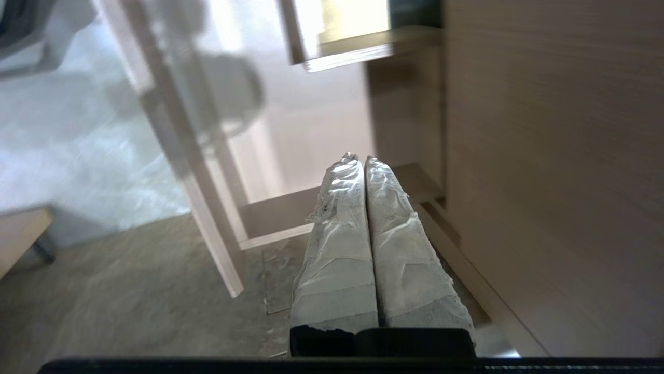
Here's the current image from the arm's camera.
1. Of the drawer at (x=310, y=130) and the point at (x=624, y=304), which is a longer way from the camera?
the drawer at (x=310, y=130)
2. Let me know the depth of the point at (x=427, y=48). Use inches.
19.7 inches
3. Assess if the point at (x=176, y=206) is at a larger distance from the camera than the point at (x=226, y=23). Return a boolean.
true
